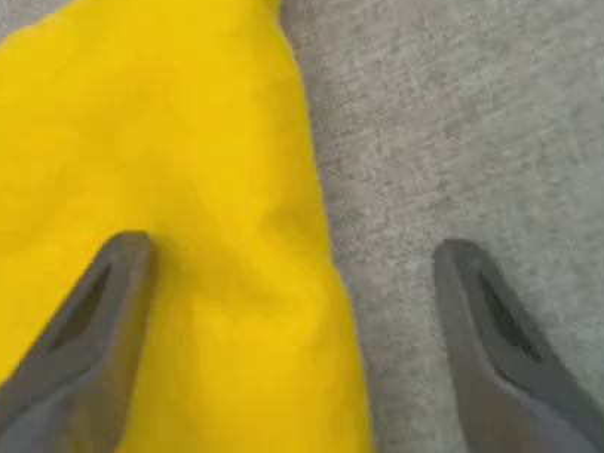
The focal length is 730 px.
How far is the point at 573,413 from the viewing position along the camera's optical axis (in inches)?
3.01

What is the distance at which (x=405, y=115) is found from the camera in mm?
104

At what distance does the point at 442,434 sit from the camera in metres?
0.09

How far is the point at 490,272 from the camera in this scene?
0.09m

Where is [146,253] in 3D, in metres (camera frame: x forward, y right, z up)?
(0.104, -0.022, -0.004)

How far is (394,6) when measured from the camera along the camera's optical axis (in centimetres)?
10.9

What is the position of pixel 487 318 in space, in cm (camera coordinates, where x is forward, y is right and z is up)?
(8.6, 2.1, -1.1)

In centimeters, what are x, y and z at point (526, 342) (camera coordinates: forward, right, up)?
(8.4, 2.5, -1.3)

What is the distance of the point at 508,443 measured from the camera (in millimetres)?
79

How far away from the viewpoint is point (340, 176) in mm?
110

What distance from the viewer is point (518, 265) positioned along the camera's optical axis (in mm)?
90

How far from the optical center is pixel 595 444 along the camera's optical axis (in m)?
0.07
